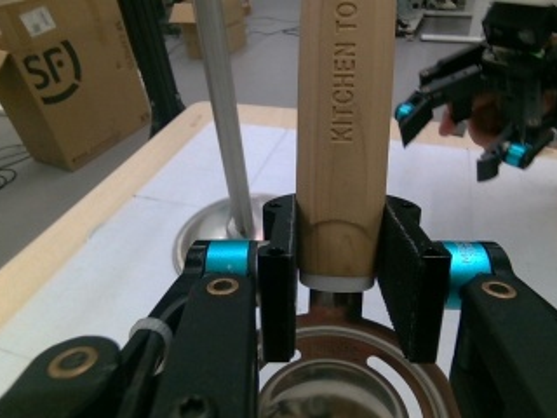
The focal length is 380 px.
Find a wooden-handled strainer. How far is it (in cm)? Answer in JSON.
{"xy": [342, 131], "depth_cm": 8.3}
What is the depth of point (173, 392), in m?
0.045
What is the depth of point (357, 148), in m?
0.083
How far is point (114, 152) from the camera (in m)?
1.770
